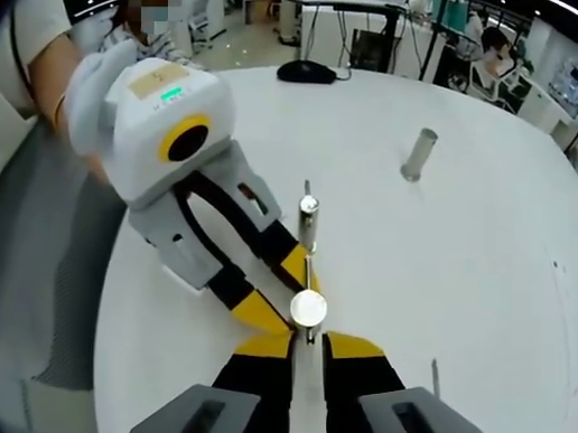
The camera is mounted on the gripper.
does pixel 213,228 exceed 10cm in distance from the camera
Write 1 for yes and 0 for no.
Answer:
1
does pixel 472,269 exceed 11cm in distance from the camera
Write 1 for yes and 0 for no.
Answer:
1
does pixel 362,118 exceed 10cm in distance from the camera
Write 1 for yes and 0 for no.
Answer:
1
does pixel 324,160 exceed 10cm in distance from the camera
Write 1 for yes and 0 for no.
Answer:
1
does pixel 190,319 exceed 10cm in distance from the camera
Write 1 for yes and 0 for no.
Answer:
1
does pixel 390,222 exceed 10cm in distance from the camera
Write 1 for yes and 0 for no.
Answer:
1
